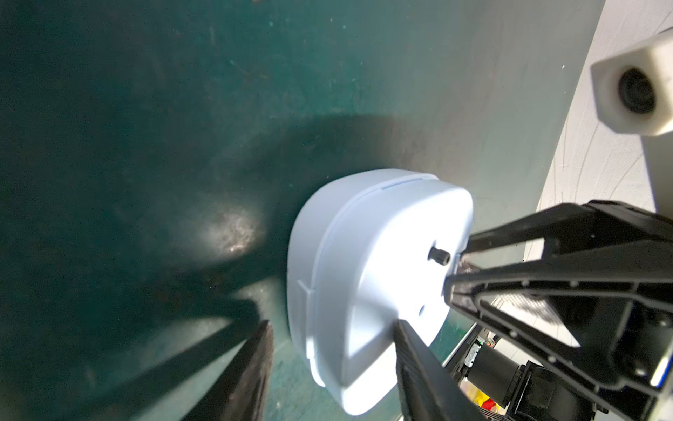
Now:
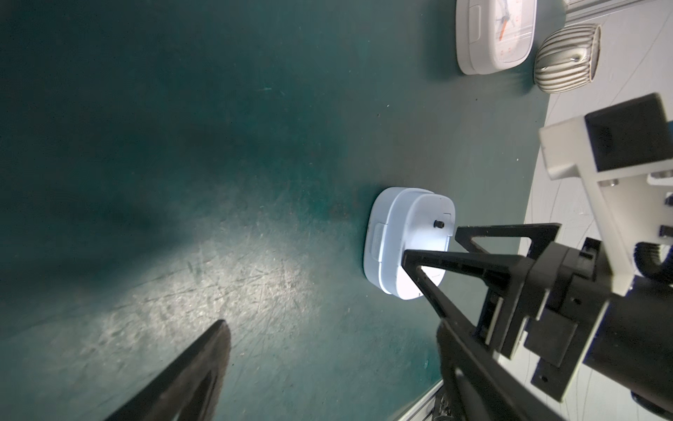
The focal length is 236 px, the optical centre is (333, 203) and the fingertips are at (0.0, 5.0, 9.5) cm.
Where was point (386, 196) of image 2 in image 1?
[320, 209]
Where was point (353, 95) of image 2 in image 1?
out of view
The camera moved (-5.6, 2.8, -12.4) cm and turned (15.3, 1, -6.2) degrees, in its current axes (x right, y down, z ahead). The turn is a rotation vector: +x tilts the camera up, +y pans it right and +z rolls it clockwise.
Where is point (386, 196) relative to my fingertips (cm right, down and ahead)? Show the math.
In image 1: (320, 209)
Lens distortion: small
Corrected for the turn = (320, 209) rotated by (-15.3, -1, 6.2) degrees = (311, 272)
Disparity in y = 272 − 196 = 76 px
Pixels from centre = 272 − 203 = 69 px
Depth = (focal length × move down − pixels from centre × move ahead) ÷ disparity = (236 × 2.8 − 69 × (-12.4)) ÷ 76 = (660.8 − (-855.6)) ÷ 76 = 1516.4 ÷ 76 = 20.0 cm
Right of the camera = (x − centre x) × depth ÷ focal length = (386 − 333) × 20.0 ÷ 236 = 4.5 cm
Down from the camera = (y − centre y) × depth ÷ focal length = (196 − 203) × 20.0 ÷ 236 = -0.6 cm
From the fingertips = (right, down, depth) − fingertips = (4.5, -0.6, 20.0) − (0.0, 5.0, 9.5) = (4.5, -5.6, 10.5) cm
Between the fingers? no
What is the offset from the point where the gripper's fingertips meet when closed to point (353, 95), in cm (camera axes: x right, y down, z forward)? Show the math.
In image 1: out of view, so can't triangulate
Estimated depth ≈ 17.5 cm
Right of the camera ≈ 1.5 cm
Down from the camera ≈ -7.6 cm
From the fingertips = (right, down, depth) − fingertips = (1.5, -7.6, 17.5) − (0.0, 5.0, 9.5) = (1.5, -12.6, 8.0) cm
Between the fingers? no
